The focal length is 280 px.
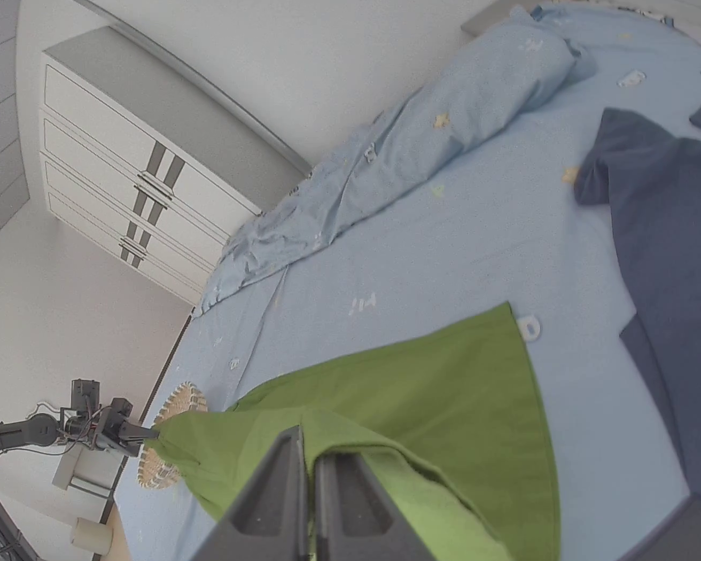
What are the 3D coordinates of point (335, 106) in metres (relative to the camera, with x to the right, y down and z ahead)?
(-0.053, -0.944, 1.362)

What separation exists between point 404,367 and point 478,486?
0.147 metres

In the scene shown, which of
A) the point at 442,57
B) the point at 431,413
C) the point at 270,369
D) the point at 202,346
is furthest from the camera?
the point at 442,57

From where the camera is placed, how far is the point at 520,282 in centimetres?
27.3

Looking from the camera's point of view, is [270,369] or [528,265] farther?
[270,369]

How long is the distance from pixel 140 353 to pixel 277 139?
2.925 meters

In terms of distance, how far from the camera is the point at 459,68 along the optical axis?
0.491 metres

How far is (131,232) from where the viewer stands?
1.627 metres

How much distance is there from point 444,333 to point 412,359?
4.6 centimetres

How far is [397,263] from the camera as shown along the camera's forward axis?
1.418 ft

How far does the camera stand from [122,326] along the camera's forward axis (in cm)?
254.4

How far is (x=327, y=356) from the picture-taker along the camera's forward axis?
41.6 centimetres

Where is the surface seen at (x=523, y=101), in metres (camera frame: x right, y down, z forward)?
(0.292, -0.287, 0.376)

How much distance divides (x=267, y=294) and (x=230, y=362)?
0.690 feet

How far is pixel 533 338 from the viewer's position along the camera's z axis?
0.765ft

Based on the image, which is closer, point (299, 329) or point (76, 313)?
point (299, 329)

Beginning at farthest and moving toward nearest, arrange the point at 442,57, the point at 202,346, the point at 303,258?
the point at 442,57
the point at 202,346
the point at 303,258

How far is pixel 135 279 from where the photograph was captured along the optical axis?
2.733 meters

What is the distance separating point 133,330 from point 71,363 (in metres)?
0.833

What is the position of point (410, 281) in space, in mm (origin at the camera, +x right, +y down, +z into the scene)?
(84, 2, 390)

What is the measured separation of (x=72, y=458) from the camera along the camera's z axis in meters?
1.673

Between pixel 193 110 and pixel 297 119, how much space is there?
58.7 centimetres

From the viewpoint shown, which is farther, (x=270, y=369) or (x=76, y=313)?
(x=76, y=313)
